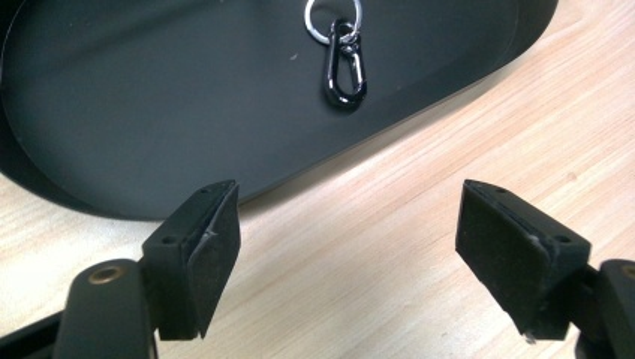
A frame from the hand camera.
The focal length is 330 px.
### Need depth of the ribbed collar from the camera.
not in the image

### Using depth, how far is the black clip at <343, 63> from pixel <108, 252>?
about 147 mm

